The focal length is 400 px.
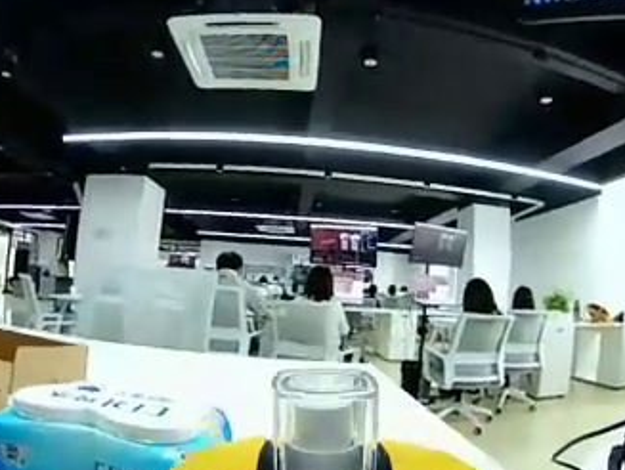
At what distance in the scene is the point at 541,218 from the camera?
5.398 metres

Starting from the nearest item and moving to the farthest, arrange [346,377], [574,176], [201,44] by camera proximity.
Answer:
[346,377], [201,44], [574,176]

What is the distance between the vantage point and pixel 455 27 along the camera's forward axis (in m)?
2.497

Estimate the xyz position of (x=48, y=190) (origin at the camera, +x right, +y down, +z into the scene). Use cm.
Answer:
(-363.9, -68.2, 468.7)

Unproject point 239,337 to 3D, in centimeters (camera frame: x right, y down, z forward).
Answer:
(-48.5, 68.0, 260.0)

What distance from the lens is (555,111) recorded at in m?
3.403

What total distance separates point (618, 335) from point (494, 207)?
106.93 inches

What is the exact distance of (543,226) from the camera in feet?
17.566

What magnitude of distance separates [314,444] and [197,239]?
5.294 meters

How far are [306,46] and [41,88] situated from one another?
2.560 meters

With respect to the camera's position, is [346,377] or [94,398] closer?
[346,377]

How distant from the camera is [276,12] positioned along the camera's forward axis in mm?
2149

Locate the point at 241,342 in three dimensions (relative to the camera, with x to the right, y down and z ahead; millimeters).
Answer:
(-472, 719, 2595)

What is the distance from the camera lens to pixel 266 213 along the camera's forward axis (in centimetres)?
514.2

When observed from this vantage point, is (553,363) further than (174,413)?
Yes

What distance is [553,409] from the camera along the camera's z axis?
2.968 metres

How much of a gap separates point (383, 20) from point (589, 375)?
170.31 inches

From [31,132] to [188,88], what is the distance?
220.7 cm

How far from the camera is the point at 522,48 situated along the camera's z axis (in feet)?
8.484

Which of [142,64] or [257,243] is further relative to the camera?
[257,243]

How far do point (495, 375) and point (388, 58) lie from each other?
256.7 cm

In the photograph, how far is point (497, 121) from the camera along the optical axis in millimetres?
3754

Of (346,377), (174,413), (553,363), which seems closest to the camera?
(346,377)
